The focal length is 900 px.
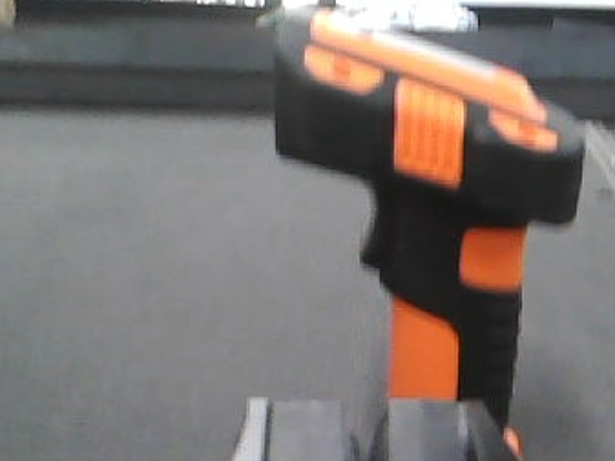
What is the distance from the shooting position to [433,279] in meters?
0.293

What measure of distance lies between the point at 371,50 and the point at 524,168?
0.191ft

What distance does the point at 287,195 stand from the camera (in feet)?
2.246

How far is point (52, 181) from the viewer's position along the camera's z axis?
72.1 cm

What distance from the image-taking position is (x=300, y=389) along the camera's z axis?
436mm

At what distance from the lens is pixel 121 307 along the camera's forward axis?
51.8 centimetres

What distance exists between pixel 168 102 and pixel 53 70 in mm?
118

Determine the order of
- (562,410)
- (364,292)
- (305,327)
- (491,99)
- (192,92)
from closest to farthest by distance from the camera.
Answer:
1. (491,99)
2. (562,410)
3. (305,327)
4. (364,292)
5. (192,92)

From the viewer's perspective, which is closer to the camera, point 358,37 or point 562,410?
point 358,37

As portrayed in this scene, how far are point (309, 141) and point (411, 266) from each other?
0.061m

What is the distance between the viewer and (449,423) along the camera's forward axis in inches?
4.18

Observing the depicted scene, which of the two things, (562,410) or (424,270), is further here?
(562,410)

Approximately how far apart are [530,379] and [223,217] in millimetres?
277

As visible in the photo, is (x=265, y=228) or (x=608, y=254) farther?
(x=265, y=228)

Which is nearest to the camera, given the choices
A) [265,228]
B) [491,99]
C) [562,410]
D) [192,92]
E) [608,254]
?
[491,99]

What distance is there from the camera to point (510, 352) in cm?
30.5

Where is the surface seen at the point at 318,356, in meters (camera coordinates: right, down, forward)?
(0.006, 0.065, 0.462)

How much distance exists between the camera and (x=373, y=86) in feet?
0.847

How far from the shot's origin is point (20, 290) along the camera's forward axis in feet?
1.770

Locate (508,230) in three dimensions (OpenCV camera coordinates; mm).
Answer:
(64, 0, 285)

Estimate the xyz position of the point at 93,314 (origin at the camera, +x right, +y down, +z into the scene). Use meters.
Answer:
(-0.118, 0.047, 0.511)

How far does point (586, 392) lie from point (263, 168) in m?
0.383
